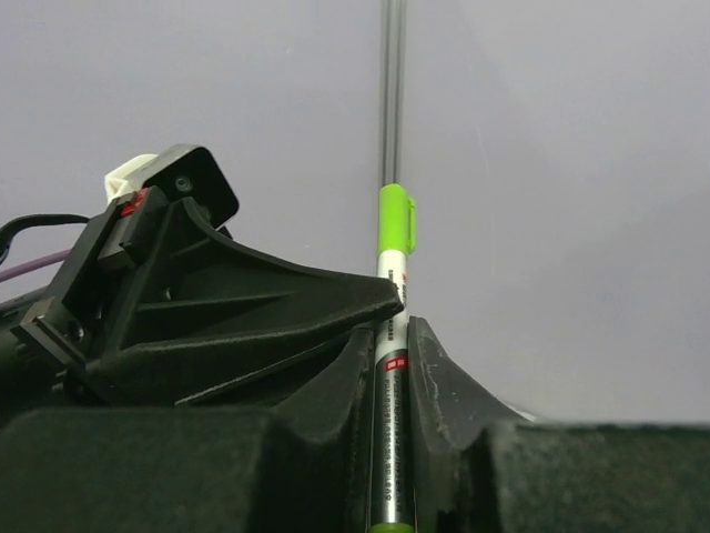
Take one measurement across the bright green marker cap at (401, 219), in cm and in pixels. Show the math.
Actual size ≈ 1.5 cm
Edges: (379, 219), (415, 219)
Size in pixels = 415 - 379 = 36 px
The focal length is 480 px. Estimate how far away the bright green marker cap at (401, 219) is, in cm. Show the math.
Distance from the camera = focal length * actual size / size in pixels = 480 * 1.5 / 36 = 20.0 cm
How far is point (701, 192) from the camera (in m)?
0.601
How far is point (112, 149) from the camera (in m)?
0.562
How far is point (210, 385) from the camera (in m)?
0.136
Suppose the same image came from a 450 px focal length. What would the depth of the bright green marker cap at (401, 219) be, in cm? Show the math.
Distance from the camera = focal length * actual size / size in pixels = 450 * 1.5 / 36 = 18.8 cm
